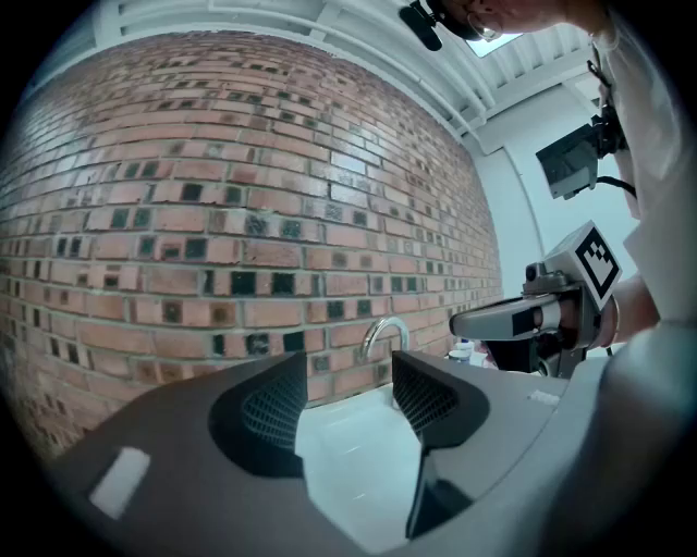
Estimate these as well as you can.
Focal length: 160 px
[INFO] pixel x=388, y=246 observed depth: 47.6cm.
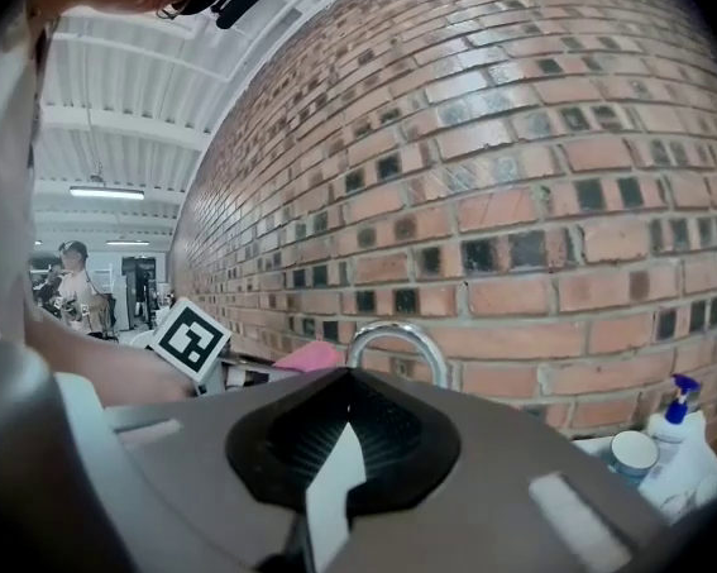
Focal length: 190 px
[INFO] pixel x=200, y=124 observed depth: 134.2cm.
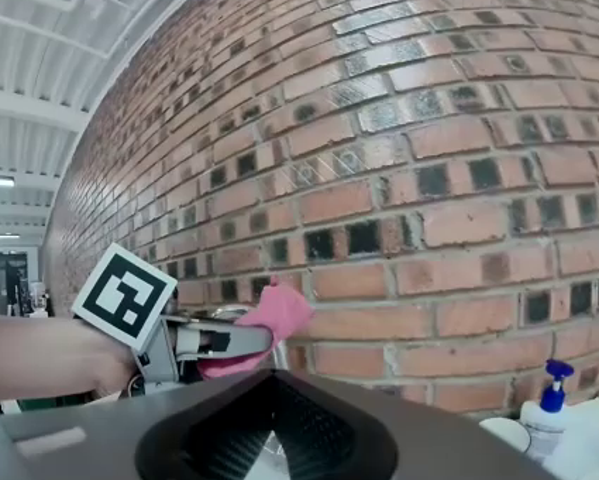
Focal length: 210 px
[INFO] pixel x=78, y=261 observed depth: 99.6cm.
